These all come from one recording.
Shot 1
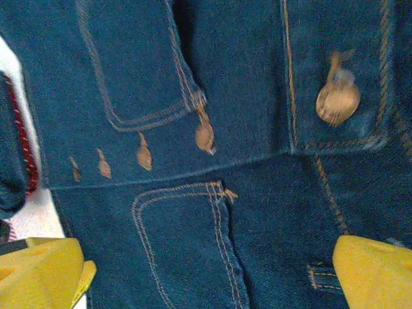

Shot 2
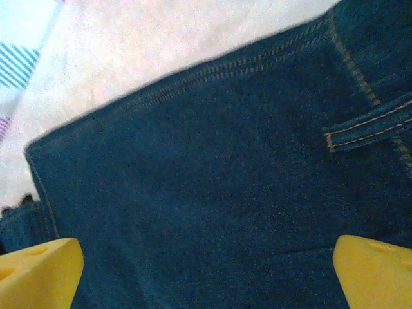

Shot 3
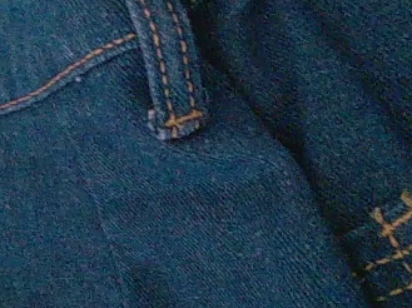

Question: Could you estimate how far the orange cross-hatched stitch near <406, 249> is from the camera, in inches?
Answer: 4.4 inches

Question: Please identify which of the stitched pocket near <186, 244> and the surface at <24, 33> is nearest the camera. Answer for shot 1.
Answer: The stitched pocket near <186, 244>

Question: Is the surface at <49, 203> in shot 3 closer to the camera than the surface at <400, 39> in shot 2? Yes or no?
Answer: No

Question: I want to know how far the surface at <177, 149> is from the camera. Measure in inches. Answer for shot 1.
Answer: 7.6 inches

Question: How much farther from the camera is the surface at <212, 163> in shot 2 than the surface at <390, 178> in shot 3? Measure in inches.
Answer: 2.4 inches

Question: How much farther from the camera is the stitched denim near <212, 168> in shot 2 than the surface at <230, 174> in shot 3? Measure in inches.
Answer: 1.9 inches

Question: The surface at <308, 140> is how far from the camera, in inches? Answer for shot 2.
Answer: 5.6 inches

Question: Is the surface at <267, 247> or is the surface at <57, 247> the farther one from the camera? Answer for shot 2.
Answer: The surface at <267, 247>

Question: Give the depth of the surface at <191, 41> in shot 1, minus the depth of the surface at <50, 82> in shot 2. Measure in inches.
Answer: -7.2 inches

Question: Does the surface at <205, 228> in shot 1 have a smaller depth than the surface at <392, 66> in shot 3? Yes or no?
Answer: No

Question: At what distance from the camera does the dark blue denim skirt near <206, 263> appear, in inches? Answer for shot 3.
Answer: 5.2 inches

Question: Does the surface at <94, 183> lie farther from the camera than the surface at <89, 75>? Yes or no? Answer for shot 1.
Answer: Yes

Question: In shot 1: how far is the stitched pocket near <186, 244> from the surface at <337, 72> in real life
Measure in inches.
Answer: 6.6 inches

